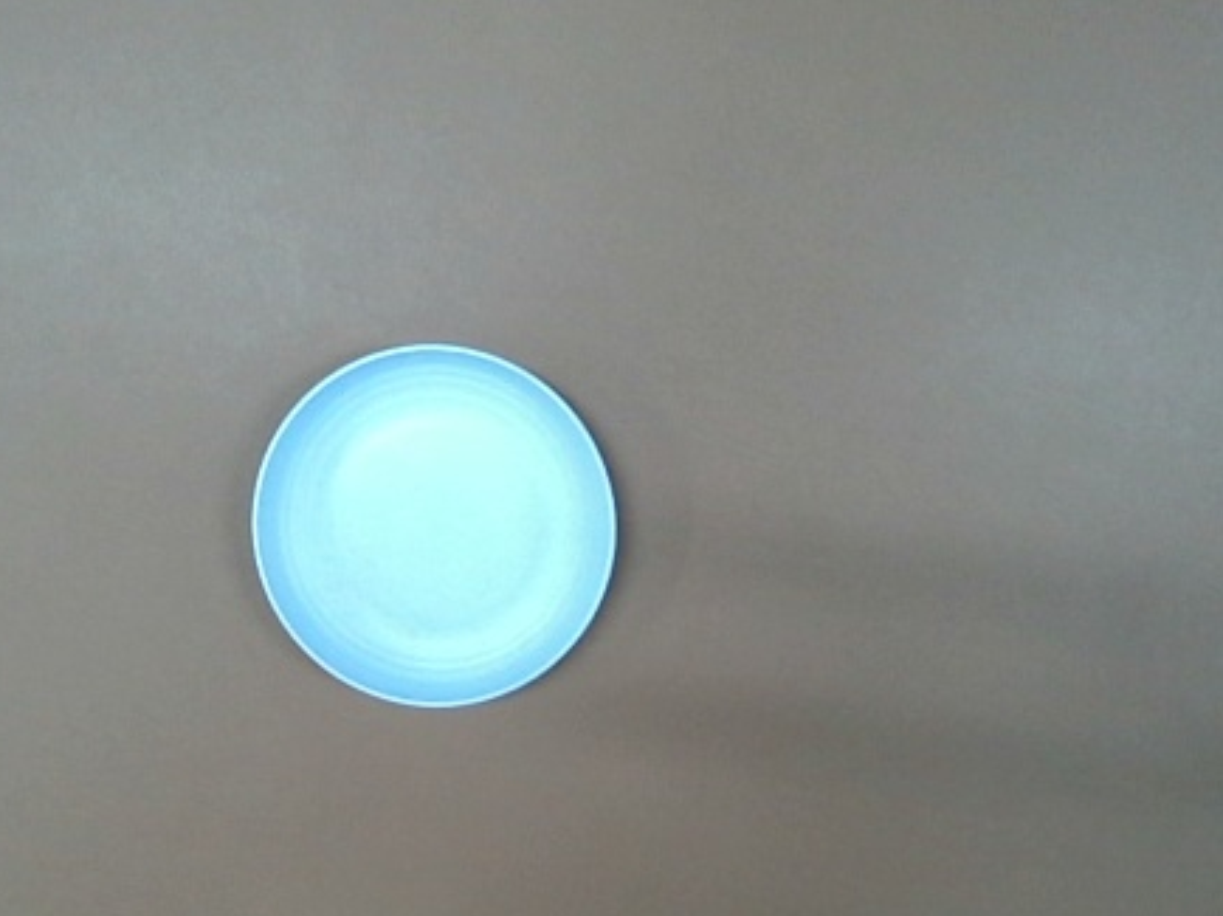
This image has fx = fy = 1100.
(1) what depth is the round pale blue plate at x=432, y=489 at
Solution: 61.4cm.
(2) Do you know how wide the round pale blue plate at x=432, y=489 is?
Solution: 19.9cm.
